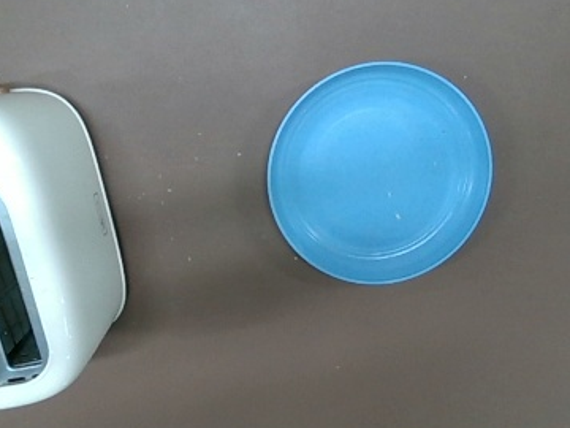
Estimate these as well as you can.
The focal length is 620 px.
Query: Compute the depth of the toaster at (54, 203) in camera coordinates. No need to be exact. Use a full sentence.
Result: The depth at the toaster at (54, 203) is 42 cm.
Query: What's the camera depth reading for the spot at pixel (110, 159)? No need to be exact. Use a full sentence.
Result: From the lens, the spot at pixel (110, 159) is about 55 cm away.
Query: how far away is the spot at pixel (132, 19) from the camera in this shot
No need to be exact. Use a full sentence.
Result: Looking through the camera, the spot at pixel (132, 19) is about 53 cm away.
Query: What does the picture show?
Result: An overhead view of a brown surface scattered with a few crumbs, with a round blue plate on the right and part of a white toaster at the left edge.
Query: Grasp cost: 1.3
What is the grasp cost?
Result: 1.3
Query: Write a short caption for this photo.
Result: Blue plate beside a white toaster
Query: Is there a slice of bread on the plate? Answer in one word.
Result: No
